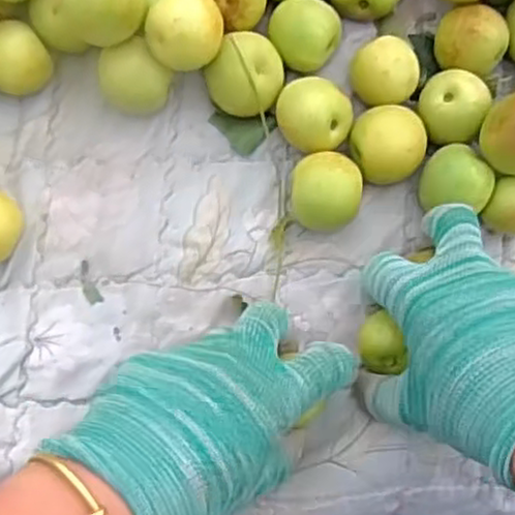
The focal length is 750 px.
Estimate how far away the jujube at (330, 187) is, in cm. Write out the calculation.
Opposite edges: (325, 151), (325, 232)
True span ≈ 4.0 cm
Span in the image = 232 - 151 = 81 px
Depth = focal length × true span / span in the image = 750 × 4.0 / 81 = 37.0 cm
